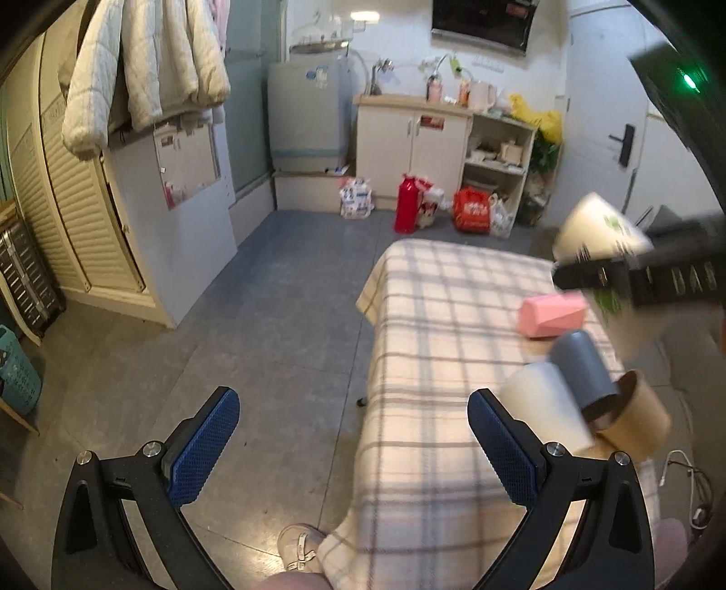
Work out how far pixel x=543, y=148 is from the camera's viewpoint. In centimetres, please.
139.1
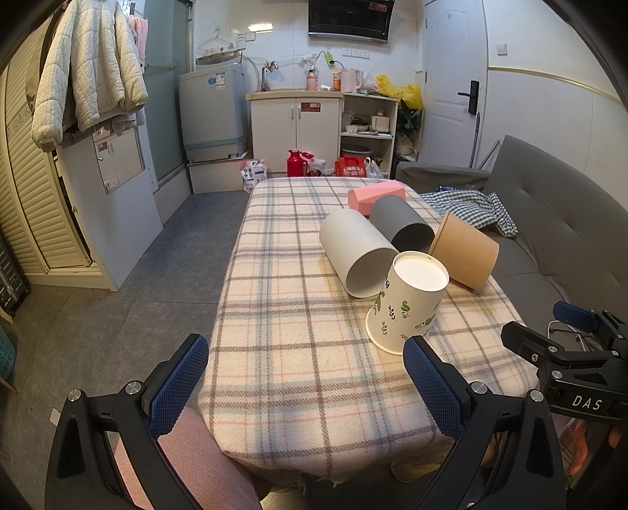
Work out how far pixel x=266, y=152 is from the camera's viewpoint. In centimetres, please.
181.6
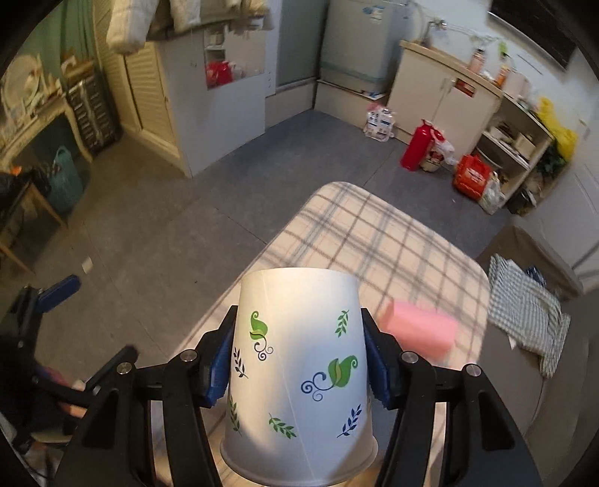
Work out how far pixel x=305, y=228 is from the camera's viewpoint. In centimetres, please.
36.6
